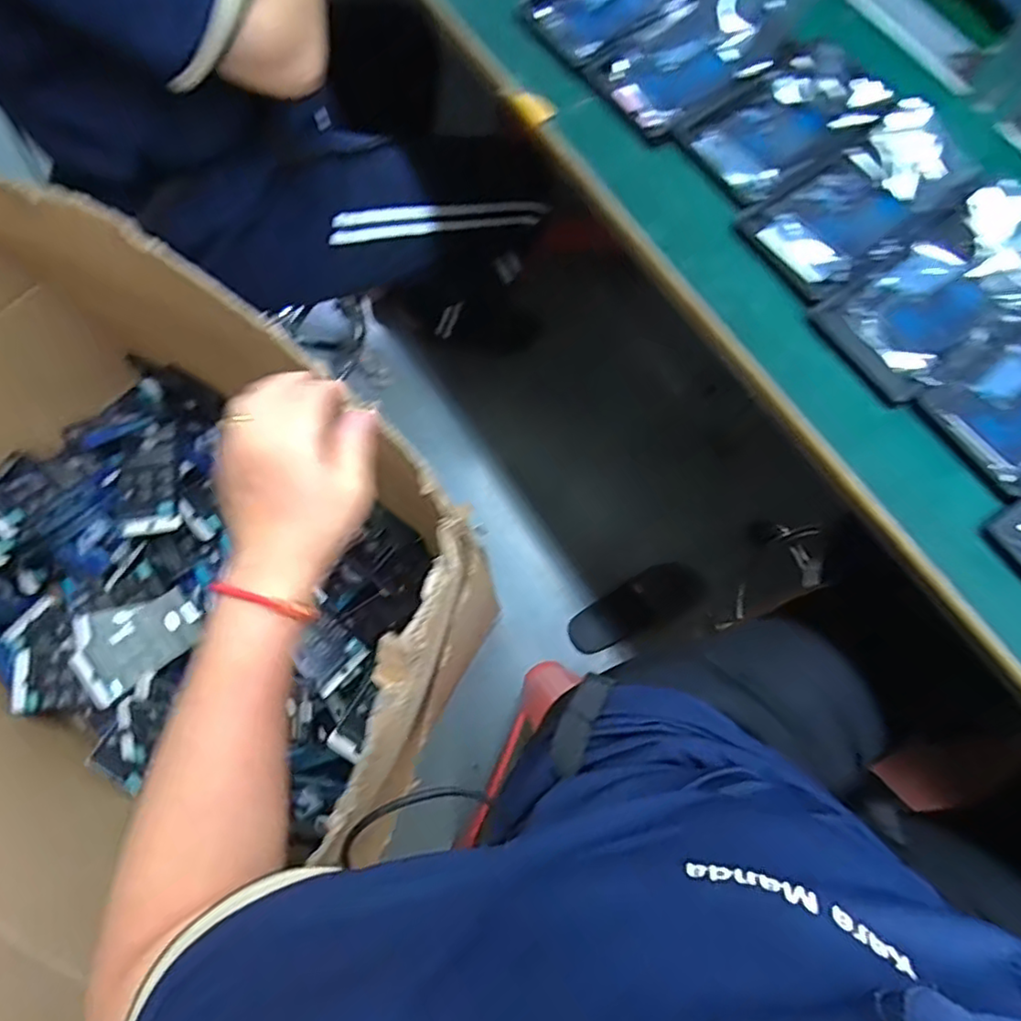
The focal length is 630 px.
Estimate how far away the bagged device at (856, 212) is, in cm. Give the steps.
Endpoints: (771, 264), (949, 134)
Physical span ≈ 16.8 cm
Apparent span = √((949 - 771)² + (264 - 134)²) = 220 px
Depth = focal length · physical span / apparent span = 630 · 16.8 / 220 = 48.1 cm
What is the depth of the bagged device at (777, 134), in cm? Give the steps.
Endpoints: (726, 192), (864, 72)
Physical span ≈ 14.7 cm
Apparent span = √((864 - 726)² + (192 - 72)²) = 183 px
Depth = focal length · physical span / apparent span = 630 · 14.7 / 183 = 50.6 cm
